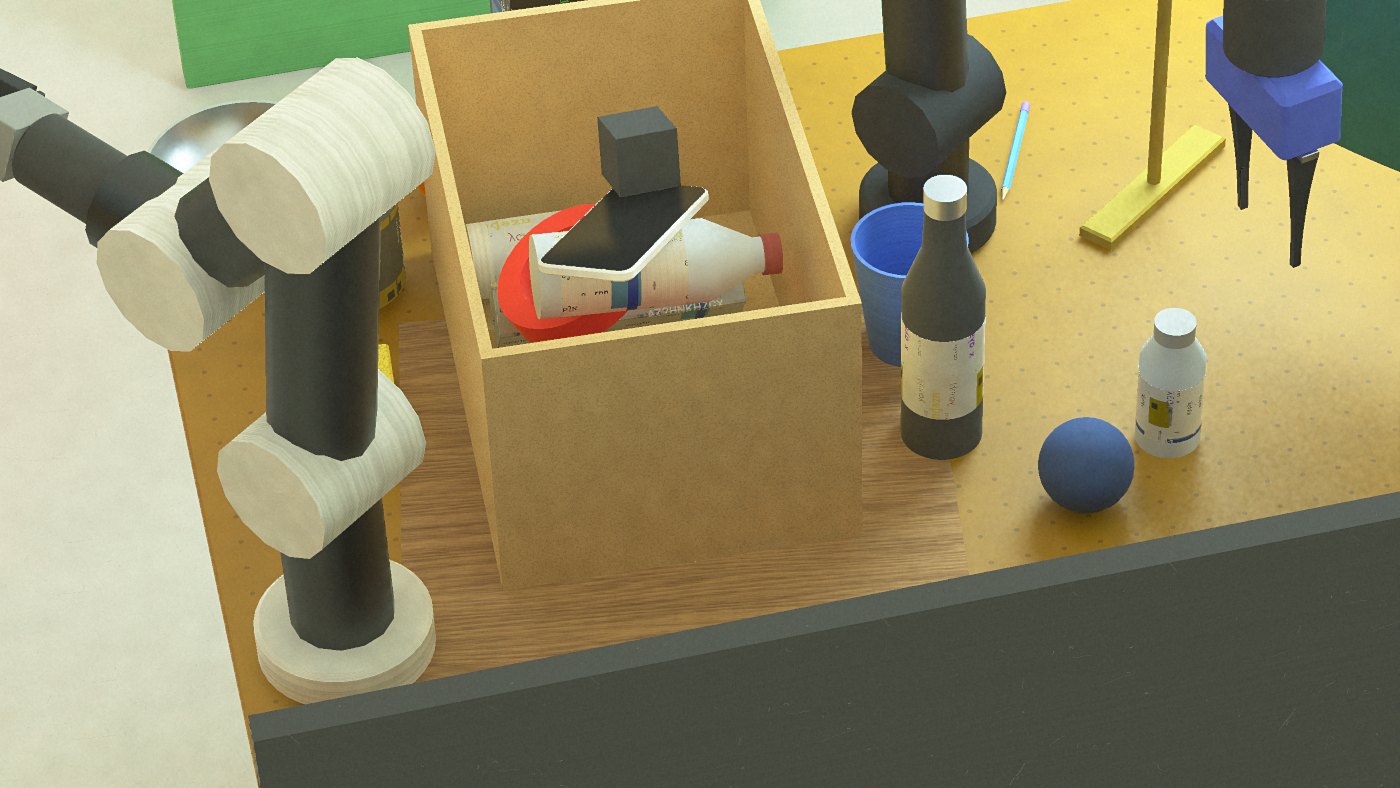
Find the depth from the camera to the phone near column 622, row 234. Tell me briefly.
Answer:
Looks like 270cm.
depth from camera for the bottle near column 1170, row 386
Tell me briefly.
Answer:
274cm from the camera.
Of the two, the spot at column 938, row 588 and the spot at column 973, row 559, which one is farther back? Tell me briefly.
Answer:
The spot at column 973, row 559 sits farther back.
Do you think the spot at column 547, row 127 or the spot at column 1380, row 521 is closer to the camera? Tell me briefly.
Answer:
The spot at column 1380, row 521 is nearer the lens.
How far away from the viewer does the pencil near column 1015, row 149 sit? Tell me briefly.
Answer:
Around 304cm.
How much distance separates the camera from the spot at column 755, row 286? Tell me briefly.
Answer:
That's 293cm.
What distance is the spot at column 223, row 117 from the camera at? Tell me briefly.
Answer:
Depth: 307cm.
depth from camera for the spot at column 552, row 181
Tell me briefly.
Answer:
Roughly 295cm from the viewpoint.
